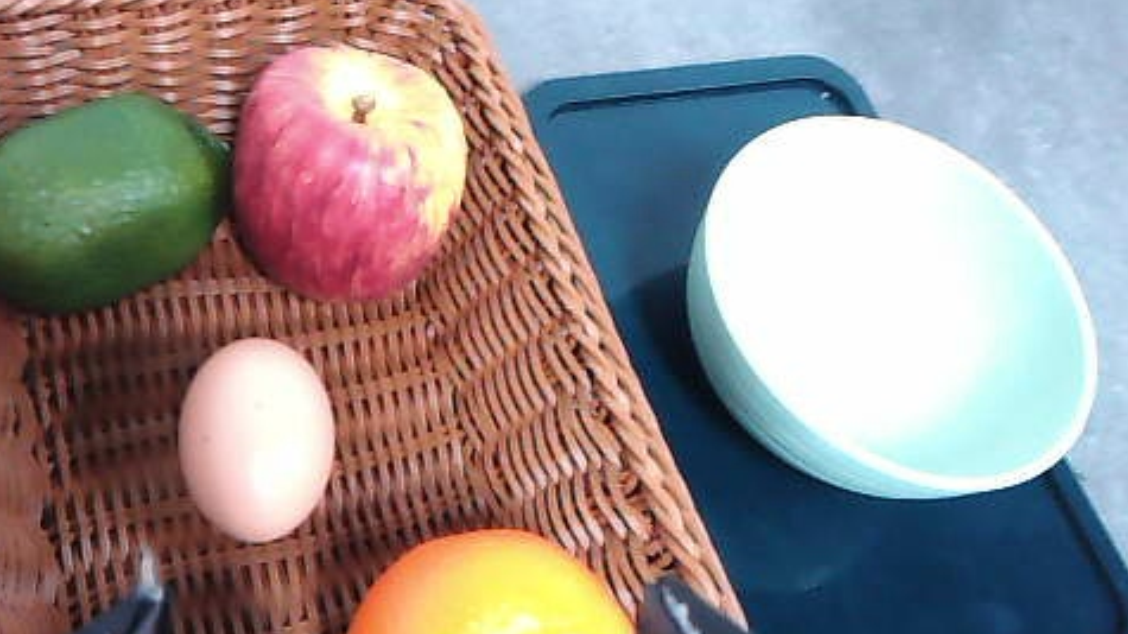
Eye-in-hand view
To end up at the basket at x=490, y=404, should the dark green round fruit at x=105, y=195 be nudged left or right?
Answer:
Right.
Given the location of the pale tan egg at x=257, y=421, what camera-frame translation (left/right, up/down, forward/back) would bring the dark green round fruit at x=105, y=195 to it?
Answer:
4.3cm to the right, 6.2cm down and 0.8cm back.
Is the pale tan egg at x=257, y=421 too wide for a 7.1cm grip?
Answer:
No.
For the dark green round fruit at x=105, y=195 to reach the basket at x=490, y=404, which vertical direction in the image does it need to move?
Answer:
Down.
